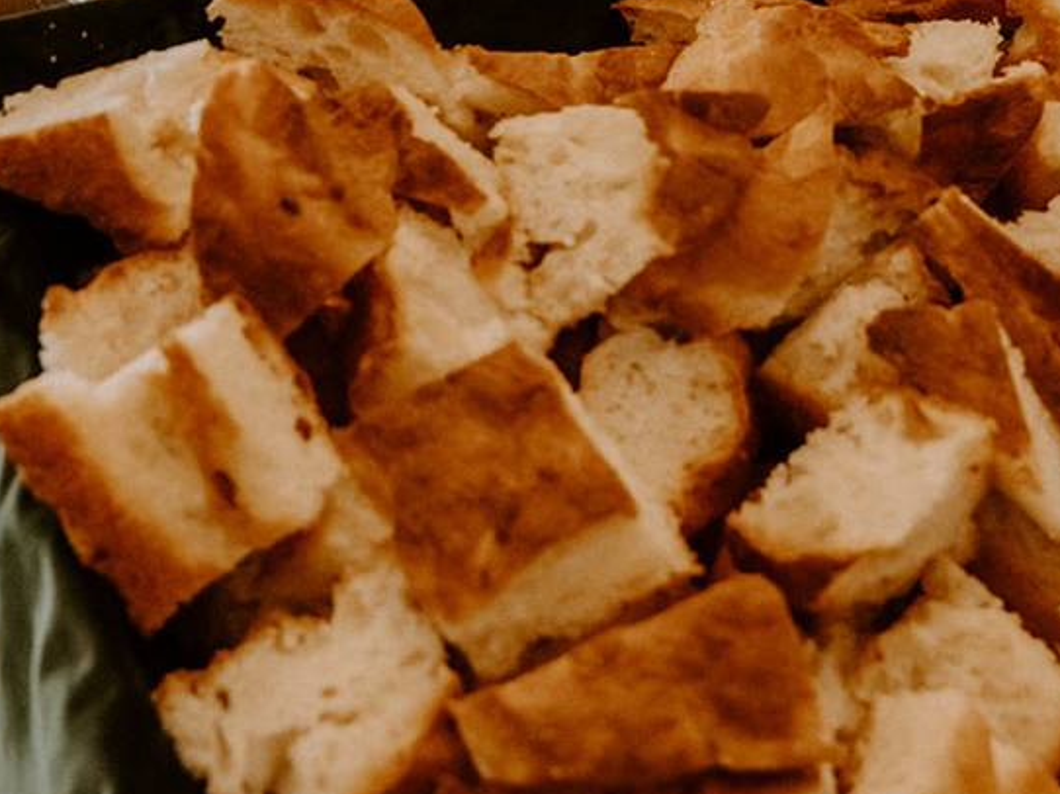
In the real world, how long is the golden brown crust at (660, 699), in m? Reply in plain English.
Lengthwise, the golden brown crust at (660, 699) comes in at around 0.067 meters.
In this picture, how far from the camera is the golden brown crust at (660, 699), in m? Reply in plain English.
The distance between the lens and the golden brown crust at (660, 699) is 0.427 meters.
